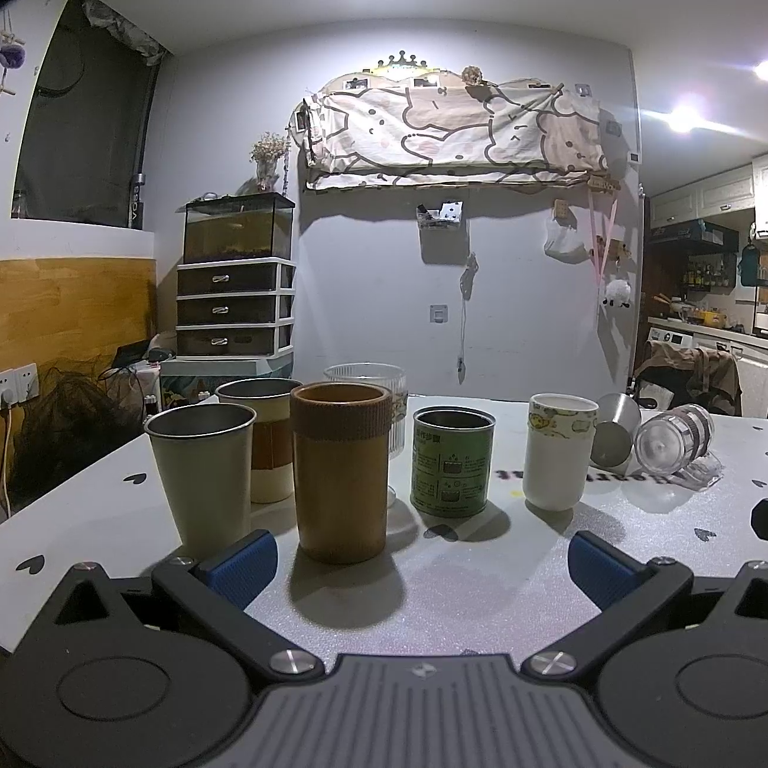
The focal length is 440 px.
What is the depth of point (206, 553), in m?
0.290
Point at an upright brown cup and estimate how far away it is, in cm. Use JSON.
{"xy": [341, 473], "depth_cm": 29.1}
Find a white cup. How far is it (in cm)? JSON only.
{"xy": [560, 452], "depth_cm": 37.4}
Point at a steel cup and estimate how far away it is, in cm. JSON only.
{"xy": [616, 429], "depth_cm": 49.1}
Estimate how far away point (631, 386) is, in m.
1.396
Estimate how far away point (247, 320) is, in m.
1.151
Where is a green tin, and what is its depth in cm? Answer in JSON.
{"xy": [454, 461], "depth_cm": 37.1}
